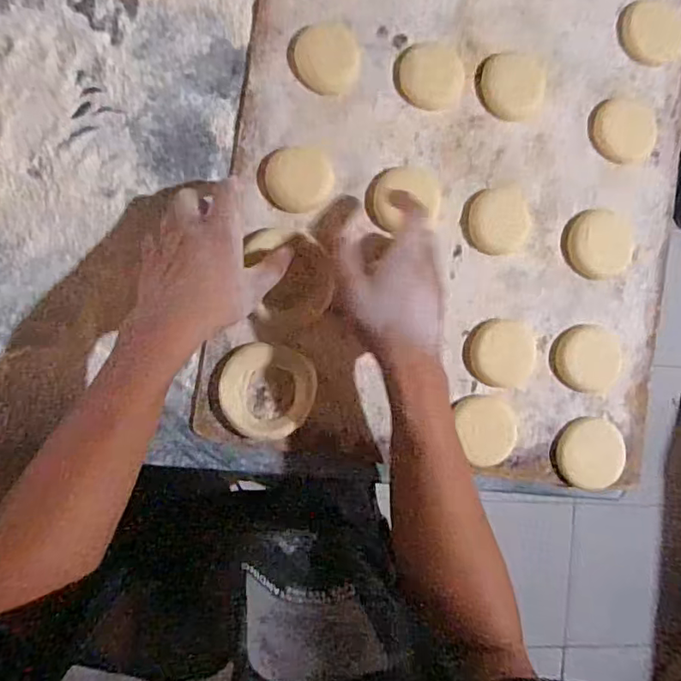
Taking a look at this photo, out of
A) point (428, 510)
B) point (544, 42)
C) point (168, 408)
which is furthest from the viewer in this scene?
point (544, 42)

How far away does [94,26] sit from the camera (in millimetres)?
458

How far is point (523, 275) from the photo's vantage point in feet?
1.680

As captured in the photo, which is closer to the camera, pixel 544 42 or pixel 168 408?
pixel 168 408

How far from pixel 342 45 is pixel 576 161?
243 mm

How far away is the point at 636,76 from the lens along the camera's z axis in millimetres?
523

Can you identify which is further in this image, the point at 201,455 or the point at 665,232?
the point at 665,232

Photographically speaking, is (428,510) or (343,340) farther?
(343,340)

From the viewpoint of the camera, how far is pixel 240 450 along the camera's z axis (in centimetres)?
47.5

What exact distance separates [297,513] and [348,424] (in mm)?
89

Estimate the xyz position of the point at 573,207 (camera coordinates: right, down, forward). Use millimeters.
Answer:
(220, -125, 516)

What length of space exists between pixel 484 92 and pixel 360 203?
15.7cm

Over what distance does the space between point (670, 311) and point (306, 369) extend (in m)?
1.739

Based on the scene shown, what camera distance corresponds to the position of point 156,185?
0.468m

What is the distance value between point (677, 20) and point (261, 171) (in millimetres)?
429

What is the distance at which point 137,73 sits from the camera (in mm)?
464

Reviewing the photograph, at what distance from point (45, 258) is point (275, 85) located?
244 mm

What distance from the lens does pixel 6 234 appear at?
445mm

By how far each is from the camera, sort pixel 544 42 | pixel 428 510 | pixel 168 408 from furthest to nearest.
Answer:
pixel 544 42 > pixel 168 408 > pixel 428 510

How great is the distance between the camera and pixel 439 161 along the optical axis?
0.501 meters

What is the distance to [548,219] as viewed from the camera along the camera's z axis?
51.4cm

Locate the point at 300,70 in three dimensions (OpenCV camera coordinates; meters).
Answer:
(-0.035, -0.237, 0.480)

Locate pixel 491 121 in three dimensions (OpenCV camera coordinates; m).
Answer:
(0.139, -0.203, 0.507)
